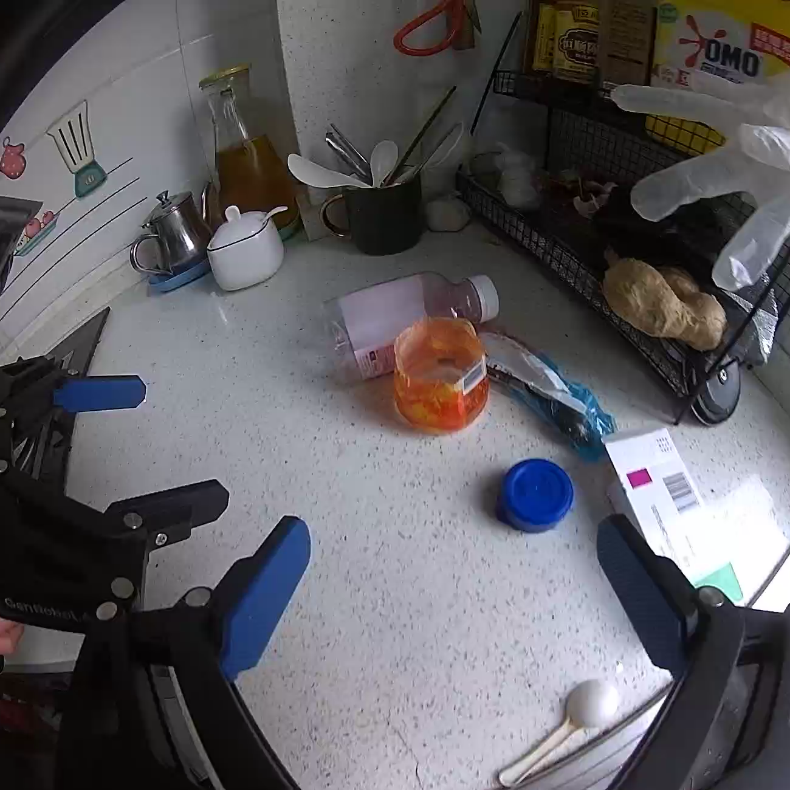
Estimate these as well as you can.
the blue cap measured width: 0.041 m
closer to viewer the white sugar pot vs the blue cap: The blue cap
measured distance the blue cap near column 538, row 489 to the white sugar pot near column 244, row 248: 0.348 m
